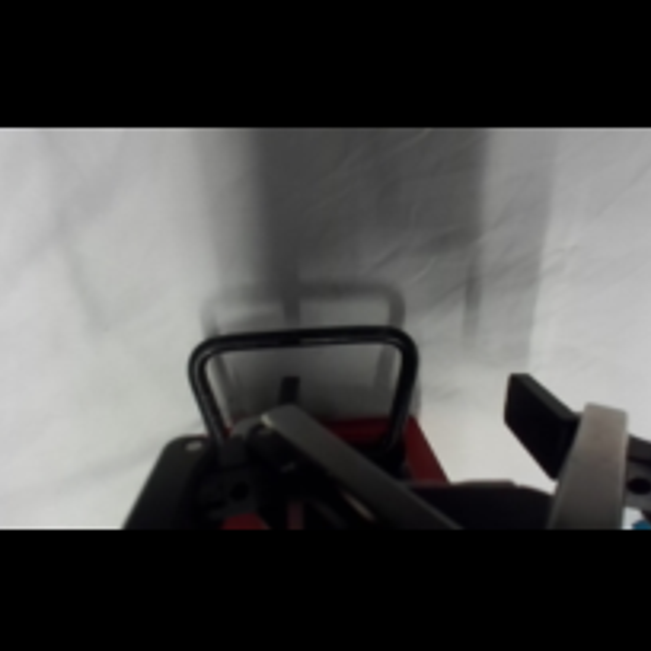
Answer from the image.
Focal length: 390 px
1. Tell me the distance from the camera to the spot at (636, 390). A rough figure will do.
23 cm
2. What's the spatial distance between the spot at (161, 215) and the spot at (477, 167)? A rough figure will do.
15 cm
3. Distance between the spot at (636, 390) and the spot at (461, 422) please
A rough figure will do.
11 cm
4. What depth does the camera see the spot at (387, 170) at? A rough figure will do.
18 cm
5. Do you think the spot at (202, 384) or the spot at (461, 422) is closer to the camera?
The spot at (202, 384)
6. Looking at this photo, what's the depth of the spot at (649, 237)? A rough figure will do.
20 cm
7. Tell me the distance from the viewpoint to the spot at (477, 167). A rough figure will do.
19 cm
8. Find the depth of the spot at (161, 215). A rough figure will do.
19 cm
